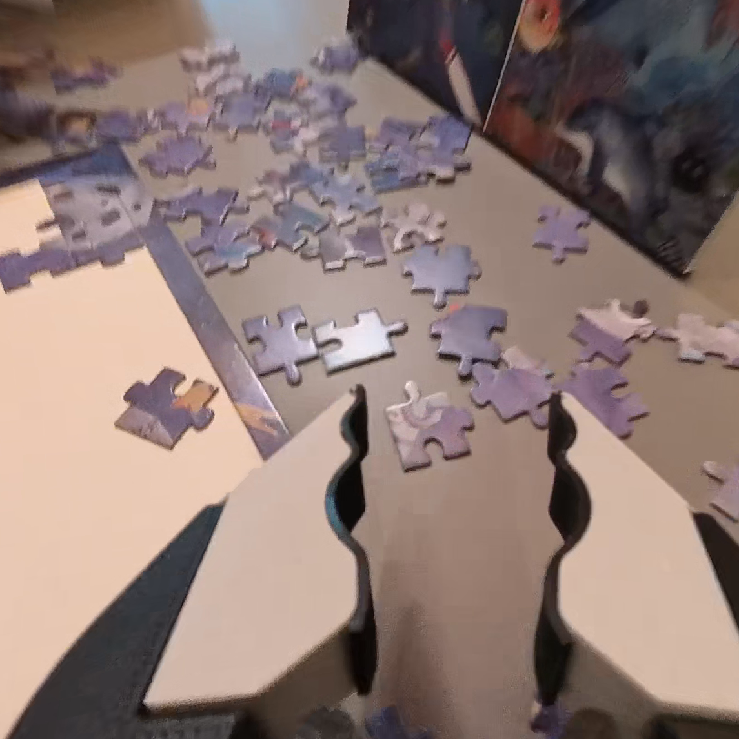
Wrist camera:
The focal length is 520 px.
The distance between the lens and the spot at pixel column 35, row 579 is 191 mm.
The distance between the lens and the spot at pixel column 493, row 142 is 324 mm.
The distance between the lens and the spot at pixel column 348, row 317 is 251 mm.
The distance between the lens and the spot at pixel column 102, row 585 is 186 mm.
